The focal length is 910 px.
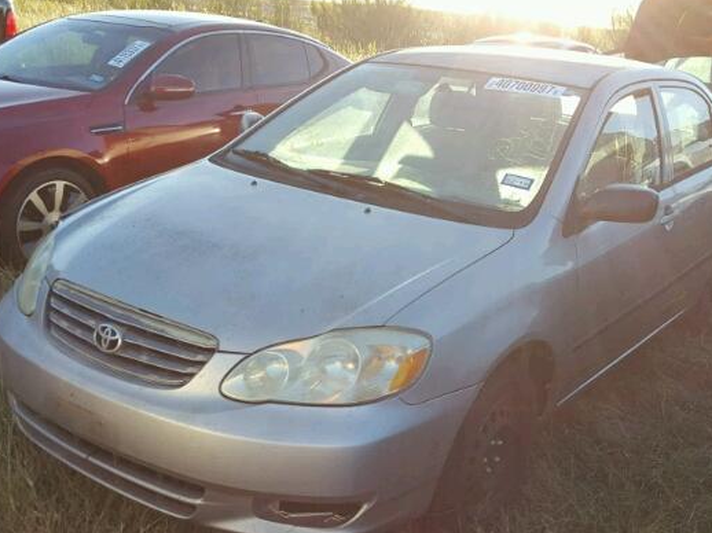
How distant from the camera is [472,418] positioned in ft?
9.12

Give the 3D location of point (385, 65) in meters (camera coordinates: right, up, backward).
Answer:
(0.14, 0.93, -4.23)

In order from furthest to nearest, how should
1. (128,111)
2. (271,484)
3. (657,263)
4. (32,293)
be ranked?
(128,111)
(657,263)
(32,293)
(271,484)

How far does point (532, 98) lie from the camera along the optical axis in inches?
145

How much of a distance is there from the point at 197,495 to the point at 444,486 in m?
0.75

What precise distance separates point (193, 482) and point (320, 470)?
1.22 feet

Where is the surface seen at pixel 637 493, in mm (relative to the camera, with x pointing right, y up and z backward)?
(1049, -849, -3369)

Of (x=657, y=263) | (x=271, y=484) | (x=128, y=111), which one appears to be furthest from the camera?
(x=128, y=111)

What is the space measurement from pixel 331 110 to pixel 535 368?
1.54 metres

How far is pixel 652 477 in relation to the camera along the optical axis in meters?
3.51

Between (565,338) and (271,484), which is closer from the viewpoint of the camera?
(271,484)

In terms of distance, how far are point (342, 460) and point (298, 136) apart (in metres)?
1.89

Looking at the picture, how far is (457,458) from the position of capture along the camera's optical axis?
2.77 m

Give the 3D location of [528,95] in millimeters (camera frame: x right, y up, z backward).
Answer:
(695, 689, -3689)

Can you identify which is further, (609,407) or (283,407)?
(609,407)

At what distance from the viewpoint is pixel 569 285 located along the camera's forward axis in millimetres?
3198

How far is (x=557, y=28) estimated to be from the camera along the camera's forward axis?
25632 mm

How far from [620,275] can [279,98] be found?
11.6ft

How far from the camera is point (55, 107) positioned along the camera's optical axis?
17.0ft

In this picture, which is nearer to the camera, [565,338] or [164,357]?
[164,357]

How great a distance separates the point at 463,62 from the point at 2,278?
2522mm

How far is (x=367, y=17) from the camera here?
22.5m

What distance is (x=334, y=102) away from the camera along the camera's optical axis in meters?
4.13
